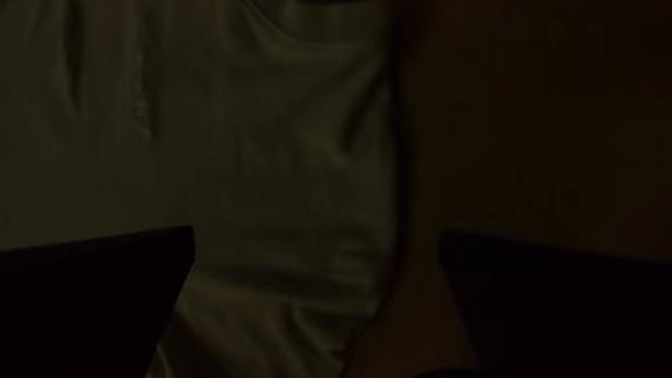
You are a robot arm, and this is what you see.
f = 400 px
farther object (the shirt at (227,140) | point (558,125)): the shirt at (227,140)
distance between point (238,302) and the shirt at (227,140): 0.104 meters
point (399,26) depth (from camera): 0.200 meters
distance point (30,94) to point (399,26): 0.287 meters
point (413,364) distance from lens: 0.234 meters
